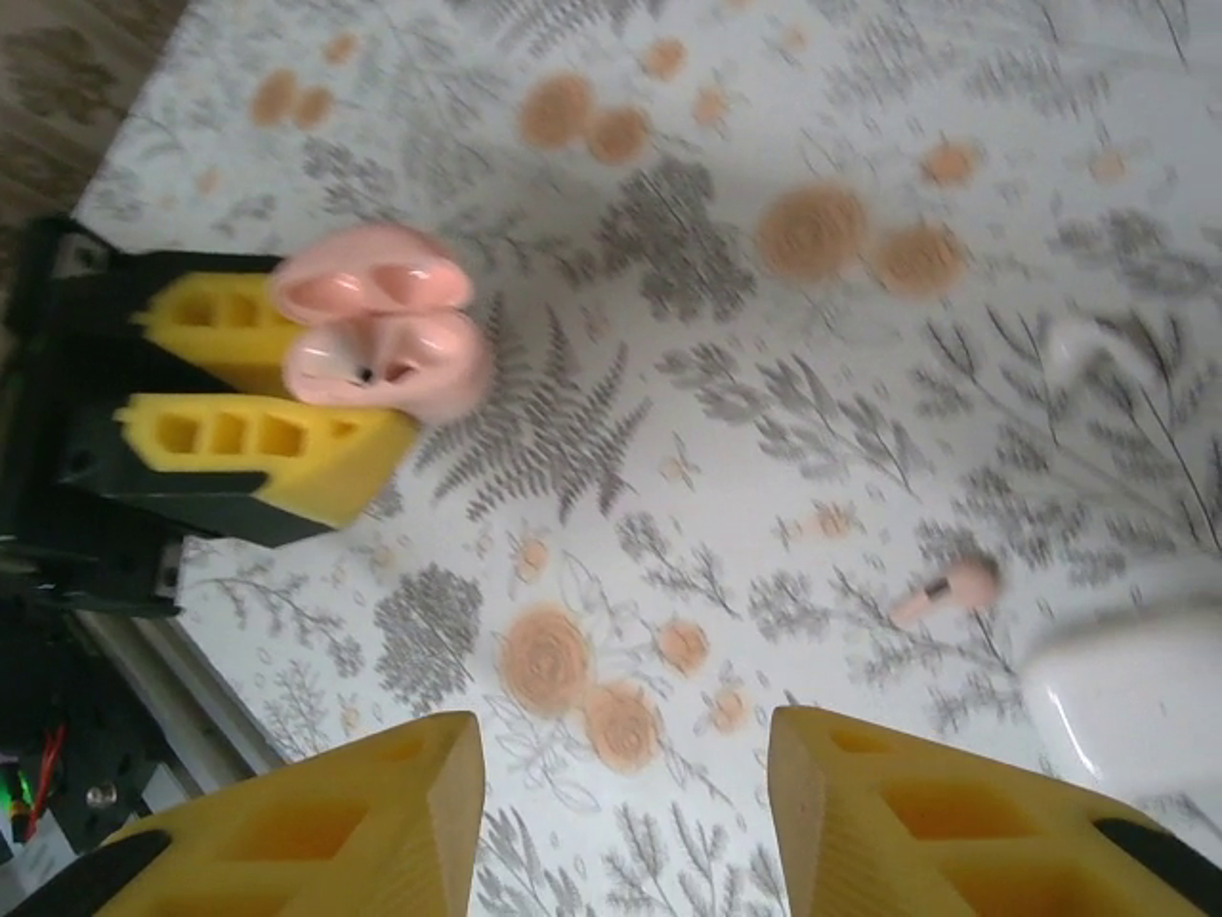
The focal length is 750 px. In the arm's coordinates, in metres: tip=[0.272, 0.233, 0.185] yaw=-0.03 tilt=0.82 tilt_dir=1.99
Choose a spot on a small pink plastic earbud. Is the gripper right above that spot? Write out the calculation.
Small pink plastic earbud: at (969, 583)
Where the gripper would land: (845, 693)
Offset right in the picture ~ 0.041 m
Offset up in the picture ~ 0.032 m
Picture right, in the arm's axes = (cos(yaw), sin(yaw)) = (cos(-0.03), sin(-0.03)) = (1.000, -0.030)
Picture up, in the arm's axes = (-sin(yaw), cos(yaw)) = (0.030, 1.000)
Move = offset right * picture right + offset up * picture up = 0.041 * (1.000, -0.030) + 0.032 * (0.030, 1.000) = (0.042, 0.031) m
Goal = tip + move = (0.272, 0.233) + (0.042, 0.031) = (0.314, 0.264) m
Distance to move = sqrt(0.042**2 + 0.031**2) = 0.052 m
Lined up (within 0.02 m)? 0.052 >= 0.02, so no
